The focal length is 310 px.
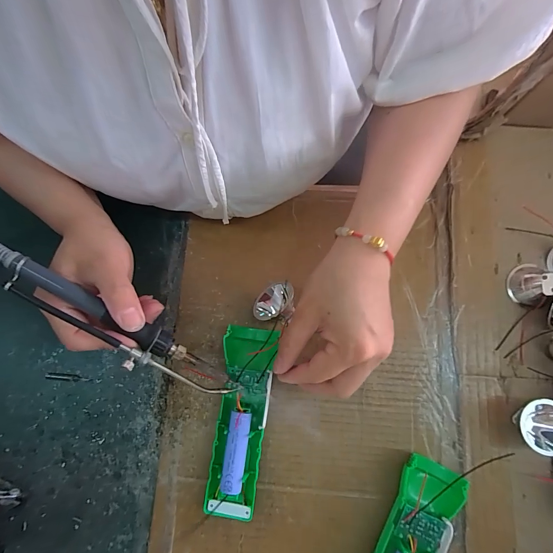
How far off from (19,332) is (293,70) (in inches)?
13.04

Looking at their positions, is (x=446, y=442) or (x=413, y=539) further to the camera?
(x=446, y=442)

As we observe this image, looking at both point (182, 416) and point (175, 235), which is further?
point (175, 235)

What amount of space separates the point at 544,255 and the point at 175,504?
1.336ft

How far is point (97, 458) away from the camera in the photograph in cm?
26.1

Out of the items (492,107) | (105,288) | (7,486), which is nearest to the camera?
(105,288)

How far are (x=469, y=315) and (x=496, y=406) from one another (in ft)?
0.276

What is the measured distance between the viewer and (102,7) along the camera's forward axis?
0.172 metres

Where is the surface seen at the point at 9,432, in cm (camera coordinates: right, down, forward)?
(-24.6, 14.4, 26.1)

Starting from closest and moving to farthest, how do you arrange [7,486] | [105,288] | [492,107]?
[105,288] → [7,486] → [492,107]

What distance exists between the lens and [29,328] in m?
0.295

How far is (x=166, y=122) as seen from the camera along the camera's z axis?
0.213m

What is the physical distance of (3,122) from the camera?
21.8cm

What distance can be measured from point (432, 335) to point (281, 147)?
218 mm

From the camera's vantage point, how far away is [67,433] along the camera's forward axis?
0.266 metres

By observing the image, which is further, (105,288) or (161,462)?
(161,462)

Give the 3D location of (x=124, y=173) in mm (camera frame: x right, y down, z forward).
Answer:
(-117, -76, 246)

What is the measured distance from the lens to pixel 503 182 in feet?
1.082

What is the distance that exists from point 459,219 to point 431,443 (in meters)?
0.214

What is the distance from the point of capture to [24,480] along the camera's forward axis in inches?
9.67

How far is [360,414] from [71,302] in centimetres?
25.7

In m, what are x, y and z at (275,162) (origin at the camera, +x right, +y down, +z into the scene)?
(-0.002, -0.086, 0.256)

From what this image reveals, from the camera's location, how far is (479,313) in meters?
0.302
